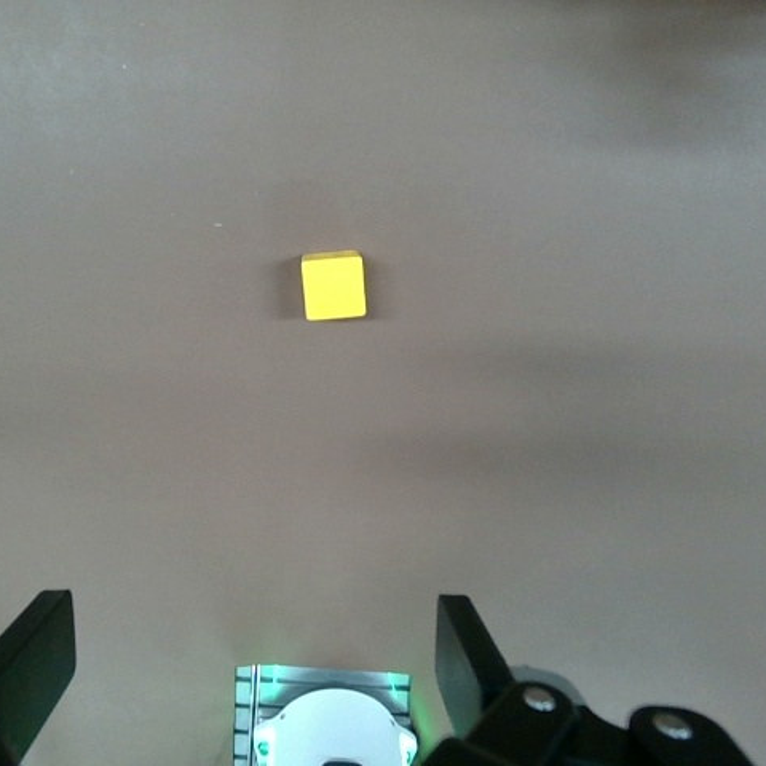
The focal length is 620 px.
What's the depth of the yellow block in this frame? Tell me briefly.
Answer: I'd estimate 49.9 cm.
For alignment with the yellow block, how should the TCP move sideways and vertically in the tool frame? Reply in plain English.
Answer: 3.9 cm right and 10.9 cm up to line up with the yellow block.
